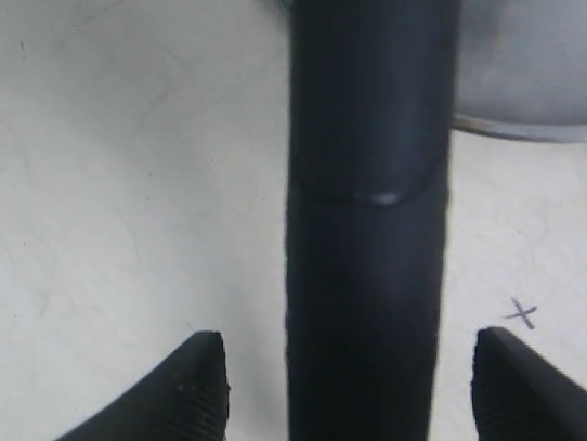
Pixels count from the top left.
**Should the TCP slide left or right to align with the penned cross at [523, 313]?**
Right

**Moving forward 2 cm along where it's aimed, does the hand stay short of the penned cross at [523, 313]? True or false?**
True

